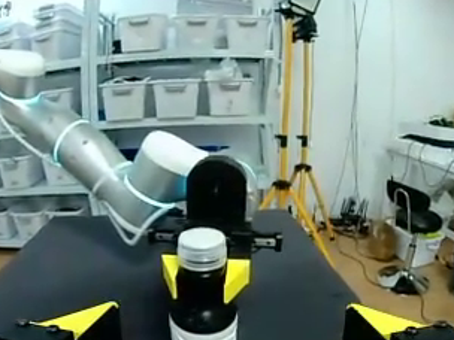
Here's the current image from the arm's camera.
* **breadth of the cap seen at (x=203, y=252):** 1.5 inches
